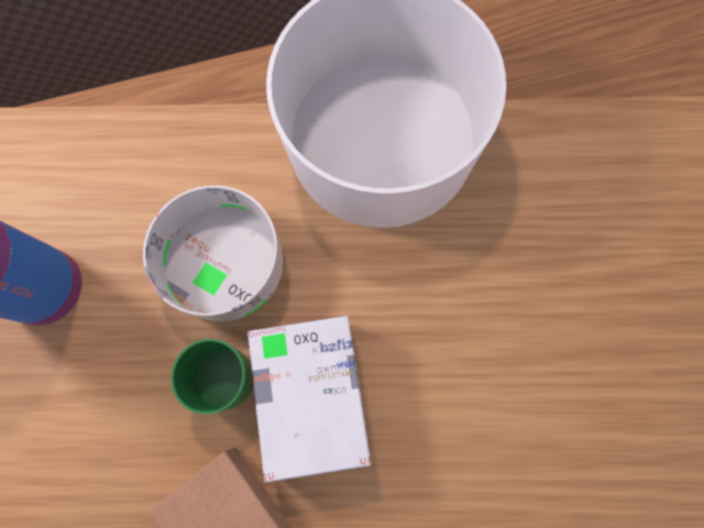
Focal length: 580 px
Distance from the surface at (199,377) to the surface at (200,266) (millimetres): 81 mm
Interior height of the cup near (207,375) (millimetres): 42 mm
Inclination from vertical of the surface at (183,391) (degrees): 3°
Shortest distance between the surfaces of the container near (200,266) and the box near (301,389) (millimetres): 17 mm
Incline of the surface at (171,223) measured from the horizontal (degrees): 88°
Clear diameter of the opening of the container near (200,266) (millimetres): 89 mm
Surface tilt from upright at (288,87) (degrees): 3°
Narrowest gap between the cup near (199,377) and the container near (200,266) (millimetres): 16 mm
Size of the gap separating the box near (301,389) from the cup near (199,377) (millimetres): 4 mm
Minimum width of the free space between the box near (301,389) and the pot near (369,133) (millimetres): 73 mm
